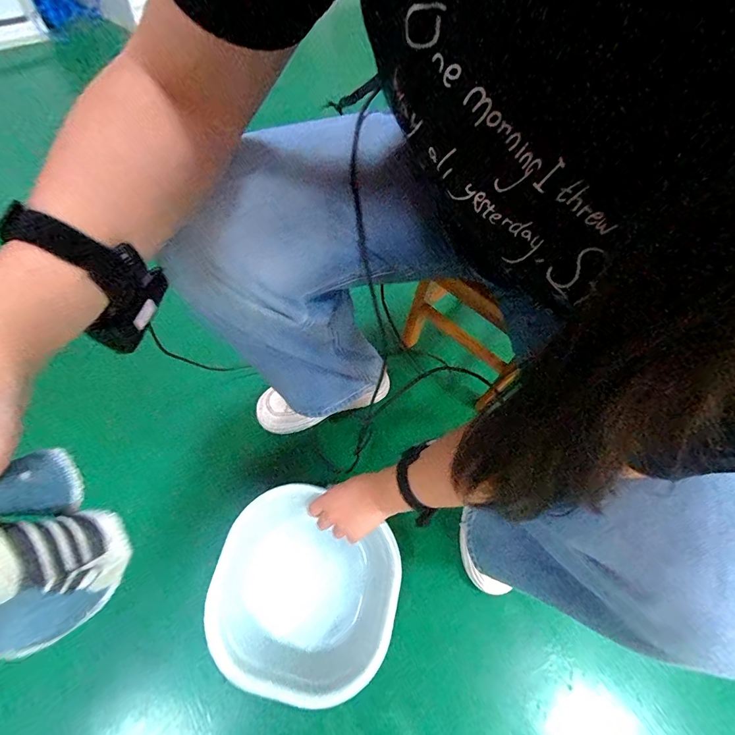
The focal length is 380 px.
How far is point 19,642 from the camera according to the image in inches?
10.58

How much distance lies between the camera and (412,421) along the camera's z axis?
80.7cm

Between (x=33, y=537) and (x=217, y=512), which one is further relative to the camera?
(x=217, y=512)

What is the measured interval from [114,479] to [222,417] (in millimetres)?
202

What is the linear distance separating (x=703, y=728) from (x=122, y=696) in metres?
0.862

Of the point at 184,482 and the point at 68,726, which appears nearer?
the point at 68,726

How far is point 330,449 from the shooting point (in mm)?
795

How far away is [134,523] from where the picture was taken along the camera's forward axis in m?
0.632

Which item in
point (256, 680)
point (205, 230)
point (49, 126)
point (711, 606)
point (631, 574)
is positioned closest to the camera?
point (711, 606)

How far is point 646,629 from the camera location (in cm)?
25.2

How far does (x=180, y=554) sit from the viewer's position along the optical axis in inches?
25.55

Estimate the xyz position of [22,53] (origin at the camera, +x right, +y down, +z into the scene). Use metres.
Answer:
(-1.392, -1.267, 1.539)

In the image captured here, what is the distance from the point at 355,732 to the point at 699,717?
0.537 meters

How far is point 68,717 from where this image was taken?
0.491 meters

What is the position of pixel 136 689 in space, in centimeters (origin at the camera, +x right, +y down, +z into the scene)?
(-32.4, 45.1, 53.3)

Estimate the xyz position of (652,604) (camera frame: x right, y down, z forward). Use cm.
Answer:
(18.0, 14.9, 24.0)

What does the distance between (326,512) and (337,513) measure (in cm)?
1.8

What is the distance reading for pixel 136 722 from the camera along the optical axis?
20.30 inches

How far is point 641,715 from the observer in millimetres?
607

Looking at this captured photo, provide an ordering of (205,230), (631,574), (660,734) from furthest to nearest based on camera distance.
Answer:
1. (660,734)
2. (205,230)
3. (631,574)

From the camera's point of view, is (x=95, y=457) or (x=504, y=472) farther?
(x=95, y=457)

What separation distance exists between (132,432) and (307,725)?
0.537 m

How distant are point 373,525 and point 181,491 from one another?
38.7cm
